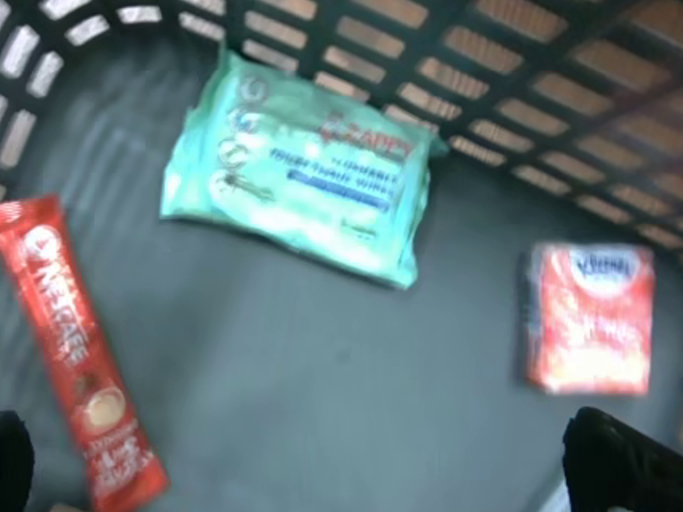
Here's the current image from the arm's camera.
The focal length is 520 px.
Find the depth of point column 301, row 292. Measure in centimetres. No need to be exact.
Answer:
roughly 27 centimeters
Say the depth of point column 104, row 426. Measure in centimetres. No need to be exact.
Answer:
roughly 23 centimeters
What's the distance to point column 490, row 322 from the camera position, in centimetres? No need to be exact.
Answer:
roughly 28 centimeters
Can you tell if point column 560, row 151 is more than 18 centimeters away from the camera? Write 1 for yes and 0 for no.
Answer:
1
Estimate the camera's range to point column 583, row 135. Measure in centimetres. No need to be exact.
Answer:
roughly 21 centimeters
